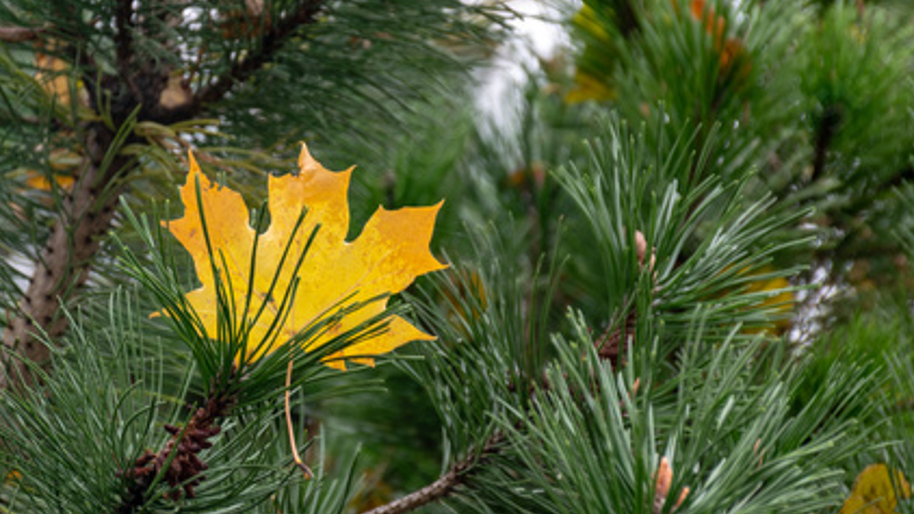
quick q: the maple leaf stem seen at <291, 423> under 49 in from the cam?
yes
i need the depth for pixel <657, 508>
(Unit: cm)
58.1 cm
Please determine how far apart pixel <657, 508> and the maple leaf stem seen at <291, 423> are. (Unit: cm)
17.7 cm
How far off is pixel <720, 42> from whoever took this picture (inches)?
39.4 in
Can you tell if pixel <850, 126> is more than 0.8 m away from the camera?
yes
